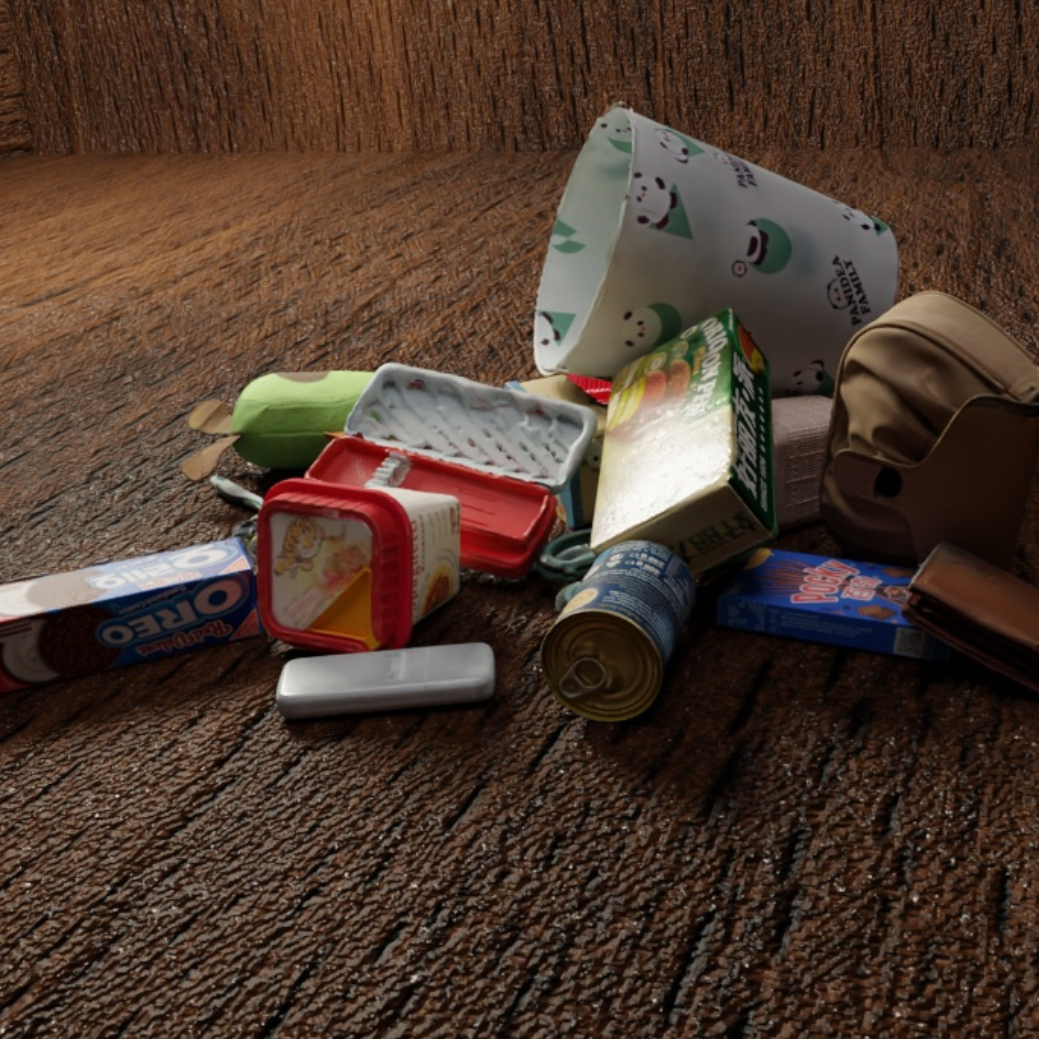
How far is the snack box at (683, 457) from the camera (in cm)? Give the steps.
Endpoints: (699, 322), (699, 574)
Real span: about 18.2 cm
Span in the image = 574 - 322 = 252 px
Focal length: about 1390 px
Depth = focal length * real span / span in the image = 1390 * 18.2 / 252 = 100.4 cm
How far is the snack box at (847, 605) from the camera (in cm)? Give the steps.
Endpoints: (716, 610), (949, 648)
Real span: about 15.9 cm
Span in the image = sqrt((949 - 716)^2 + (648 - 610)^2) = 236 px
Depth = focal length * real span / span in the image = 1390 * 15.9 / 236 = 93.6 cm
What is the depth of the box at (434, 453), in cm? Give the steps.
Endpoints: (354, 403), (559, 519)
Real span: about 18.1 cm
Span in the image = sqrt((559 - 354)^2 + (519 - 403)^2) = 236 px
Depth = focal length * real span / span in the image = 1390 * 18.1 / 236 = 106.6 cm
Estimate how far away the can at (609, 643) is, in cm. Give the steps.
Endpoints: (653, 542), (583, 717)
Real span: about 11.8 cm
Span in the image = sqrt((653 - 583)^2 + (717 - 542)^2) = 188 px
Depth = focal length * real span / span in the image = 1390 * 11.8 / 188 = 87.2 cm
